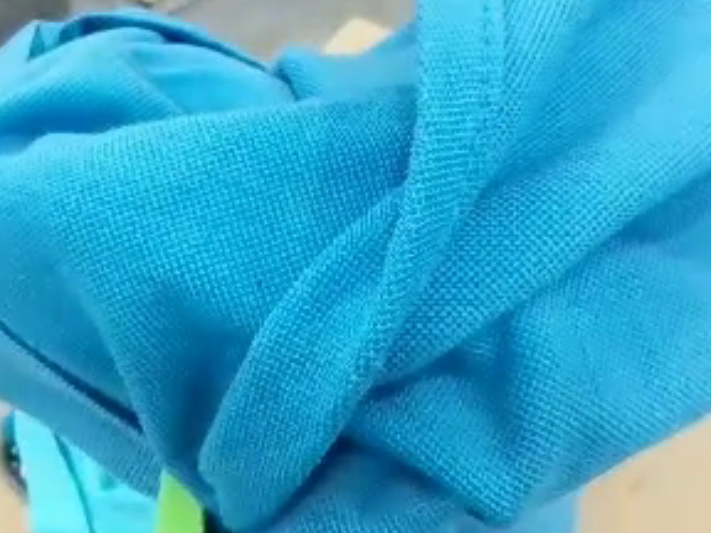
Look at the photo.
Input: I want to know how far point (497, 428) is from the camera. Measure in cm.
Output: 10.9 cm
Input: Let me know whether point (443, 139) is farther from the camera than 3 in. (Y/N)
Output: Y
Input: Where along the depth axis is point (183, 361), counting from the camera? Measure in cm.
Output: 10.7 cm
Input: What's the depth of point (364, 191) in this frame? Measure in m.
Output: 0.104 m
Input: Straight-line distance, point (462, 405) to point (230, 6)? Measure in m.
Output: 1.817 m
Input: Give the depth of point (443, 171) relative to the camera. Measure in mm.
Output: 93 mm
